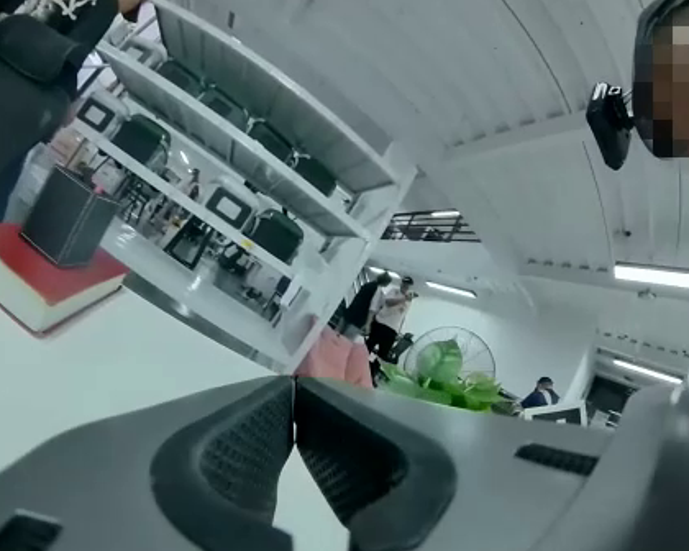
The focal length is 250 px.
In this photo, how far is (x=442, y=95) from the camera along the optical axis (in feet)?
5.99

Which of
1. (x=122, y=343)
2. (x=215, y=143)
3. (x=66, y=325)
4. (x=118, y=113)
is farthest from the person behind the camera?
(x=215, y=143)

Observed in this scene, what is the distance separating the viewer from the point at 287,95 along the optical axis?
1212 mm

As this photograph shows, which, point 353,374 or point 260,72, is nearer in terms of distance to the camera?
point 260,72

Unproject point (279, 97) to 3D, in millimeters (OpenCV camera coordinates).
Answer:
(-357, -1089, 1256)

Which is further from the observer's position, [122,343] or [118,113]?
[118,113]

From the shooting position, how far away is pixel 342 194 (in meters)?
2.03

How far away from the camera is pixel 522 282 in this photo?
11.314ft

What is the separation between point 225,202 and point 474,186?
264.5cm

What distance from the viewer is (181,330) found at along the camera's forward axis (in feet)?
1.40

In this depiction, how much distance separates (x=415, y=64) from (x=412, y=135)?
2.239ft

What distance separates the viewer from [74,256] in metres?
0.23

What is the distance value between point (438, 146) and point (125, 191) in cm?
465.6

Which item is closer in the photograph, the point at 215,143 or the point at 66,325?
the point at 66,325

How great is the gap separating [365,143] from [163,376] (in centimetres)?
150.7

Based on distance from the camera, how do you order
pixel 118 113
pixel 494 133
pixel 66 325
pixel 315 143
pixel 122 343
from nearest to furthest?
pixel 66 325, pixel 122 343, pixel 118 113, pixel 315 143, pixel 494 133

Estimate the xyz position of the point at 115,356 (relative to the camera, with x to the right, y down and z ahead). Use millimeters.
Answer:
(-284, 113, 228)

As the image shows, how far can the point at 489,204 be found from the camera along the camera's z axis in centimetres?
280.7

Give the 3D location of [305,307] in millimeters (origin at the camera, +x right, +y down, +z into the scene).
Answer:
(-277, 237, 1800)

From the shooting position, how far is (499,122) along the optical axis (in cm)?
176.7

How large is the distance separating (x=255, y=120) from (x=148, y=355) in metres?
1.37

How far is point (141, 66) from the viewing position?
0.73 metres

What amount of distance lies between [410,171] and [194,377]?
165.3cm
